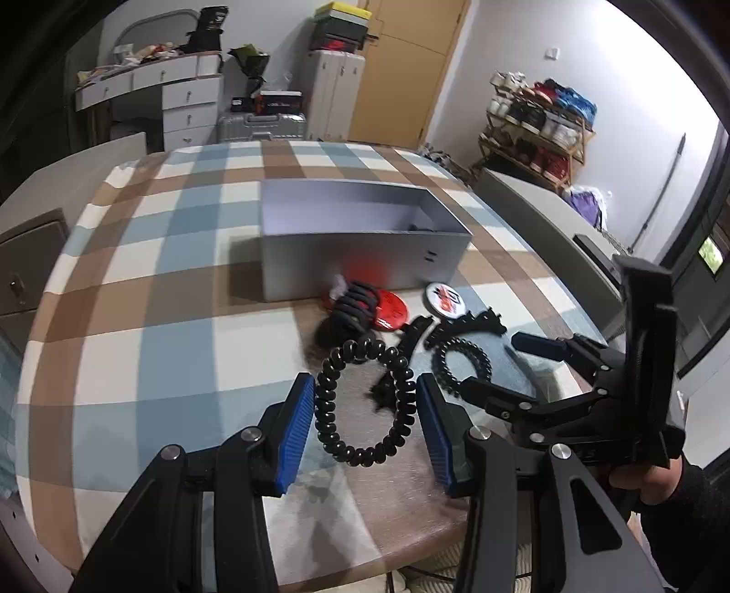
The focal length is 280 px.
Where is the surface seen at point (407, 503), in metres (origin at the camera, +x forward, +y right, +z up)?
(0.138, 0.025, -0.114)

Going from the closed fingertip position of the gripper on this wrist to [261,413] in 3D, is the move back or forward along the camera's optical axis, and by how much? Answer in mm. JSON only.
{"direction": "forward", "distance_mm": 27}

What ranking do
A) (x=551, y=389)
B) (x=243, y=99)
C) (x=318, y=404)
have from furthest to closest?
(x=243, y=99), (x=551, y=389), (x=318, y=404)

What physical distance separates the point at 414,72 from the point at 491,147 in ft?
3.468

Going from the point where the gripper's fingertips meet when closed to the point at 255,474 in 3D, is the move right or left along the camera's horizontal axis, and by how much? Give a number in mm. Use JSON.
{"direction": "left", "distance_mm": 30}

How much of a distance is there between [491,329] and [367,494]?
0.184 m

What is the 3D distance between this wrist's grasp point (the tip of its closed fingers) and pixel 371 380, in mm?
62

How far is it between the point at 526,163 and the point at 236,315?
1.655 meters

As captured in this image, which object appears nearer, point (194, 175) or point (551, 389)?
point (551, 389)

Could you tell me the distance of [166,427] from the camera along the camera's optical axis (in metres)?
0.132

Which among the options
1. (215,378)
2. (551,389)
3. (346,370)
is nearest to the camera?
(215,378)

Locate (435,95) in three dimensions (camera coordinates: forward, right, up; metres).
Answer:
(1.872, 0.617, 1.904)

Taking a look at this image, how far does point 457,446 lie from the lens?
0.071 metres

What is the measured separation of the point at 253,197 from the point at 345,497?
34.4 cm

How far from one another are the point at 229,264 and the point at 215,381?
0.385 ft

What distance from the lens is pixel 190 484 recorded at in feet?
0.189

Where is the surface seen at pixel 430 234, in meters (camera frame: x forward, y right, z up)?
(0.218, 0.052, 0.062)

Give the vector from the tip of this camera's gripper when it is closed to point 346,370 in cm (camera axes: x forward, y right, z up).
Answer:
(6.2, -1.3, -0.6)

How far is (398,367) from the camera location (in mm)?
124

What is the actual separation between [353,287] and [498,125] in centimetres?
190.4

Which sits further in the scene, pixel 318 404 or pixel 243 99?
pixel 243 99

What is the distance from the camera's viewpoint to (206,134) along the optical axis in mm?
1196

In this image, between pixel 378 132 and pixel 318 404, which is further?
pixel 378 132

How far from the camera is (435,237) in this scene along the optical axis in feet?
0.727

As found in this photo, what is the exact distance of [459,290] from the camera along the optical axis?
282 mm

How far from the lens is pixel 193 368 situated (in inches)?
6.43

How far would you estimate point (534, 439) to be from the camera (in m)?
0.108
